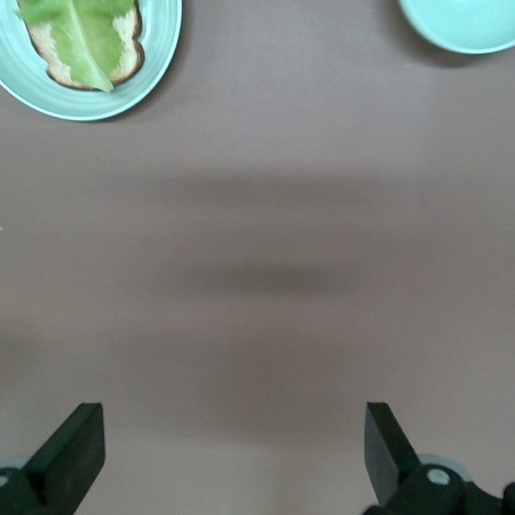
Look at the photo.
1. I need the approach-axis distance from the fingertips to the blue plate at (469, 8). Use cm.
Around 24cm forward.
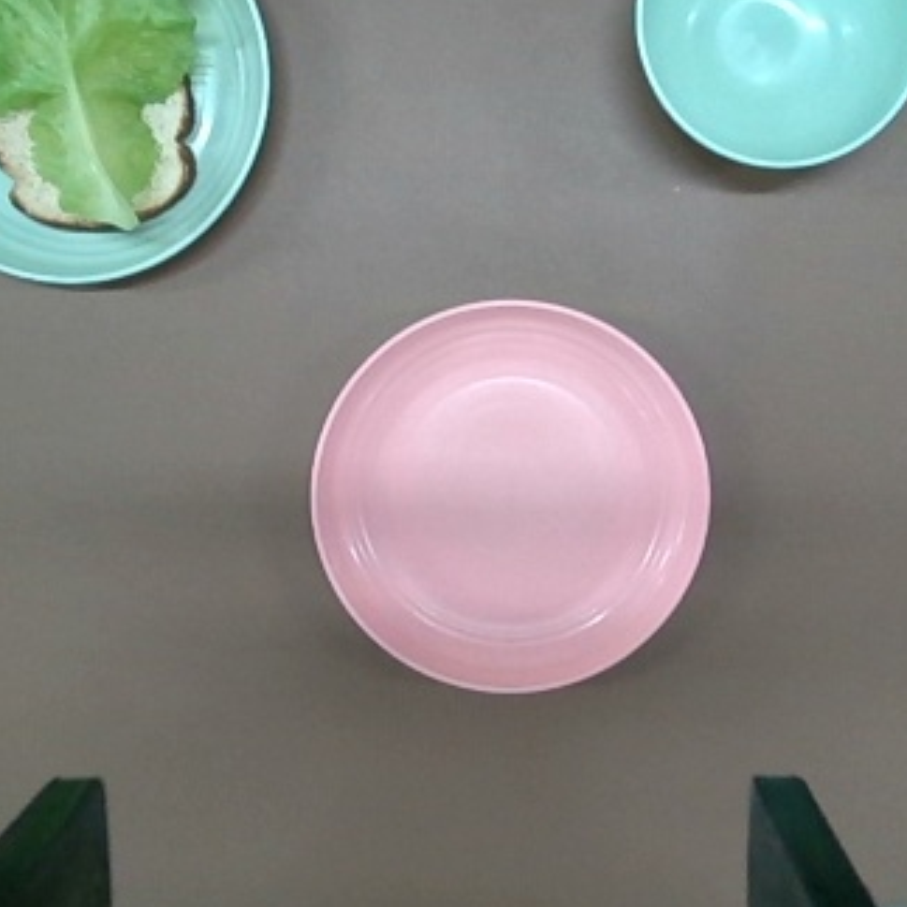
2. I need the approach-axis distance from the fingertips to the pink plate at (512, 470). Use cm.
Around 40cm forward.
